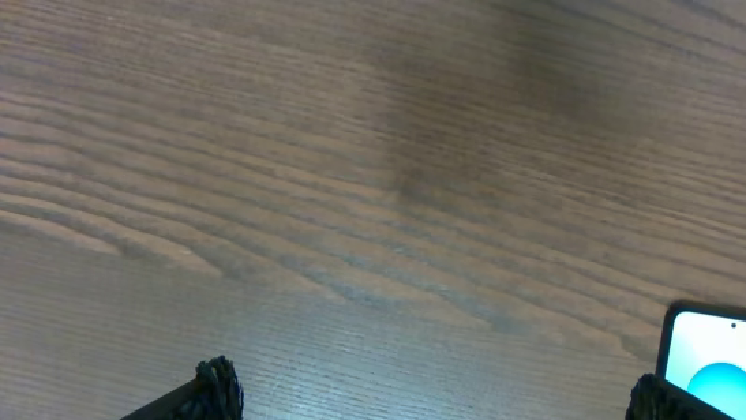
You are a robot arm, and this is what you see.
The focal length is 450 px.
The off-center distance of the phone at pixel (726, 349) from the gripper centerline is 0.175 m right.
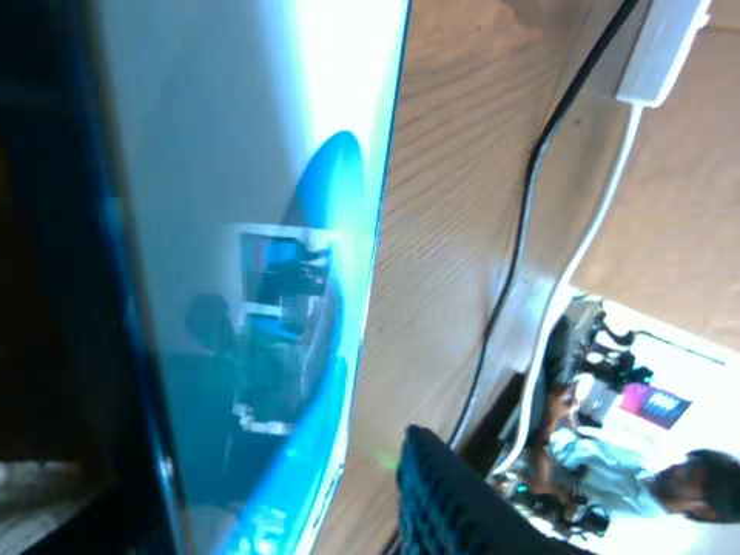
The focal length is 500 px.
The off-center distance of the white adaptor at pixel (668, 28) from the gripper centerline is 0.221 m right.
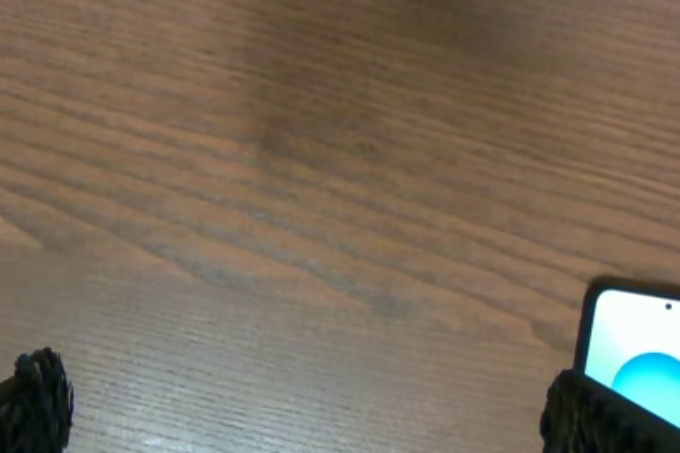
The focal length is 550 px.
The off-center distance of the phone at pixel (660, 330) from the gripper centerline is 0.174 m right.
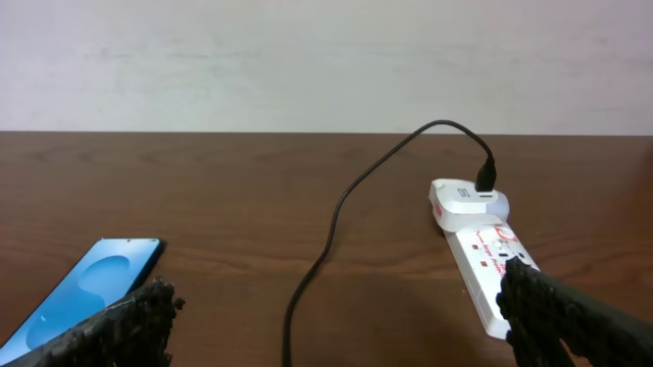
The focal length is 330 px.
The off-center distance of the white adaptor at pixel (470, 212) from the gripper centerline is 0.144 m right.
